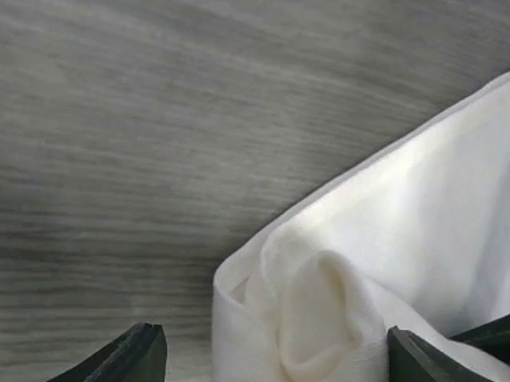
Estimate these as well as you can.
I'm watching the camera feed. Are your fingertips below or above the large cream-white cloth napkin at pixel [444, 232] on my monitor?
below
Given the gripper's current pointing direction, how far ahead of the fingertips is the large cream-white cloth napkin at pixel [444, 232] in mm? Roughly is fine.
about 69 millimeters
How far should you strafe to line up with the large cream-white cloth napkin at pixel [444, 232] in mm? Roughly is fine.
68 millimeters to the right
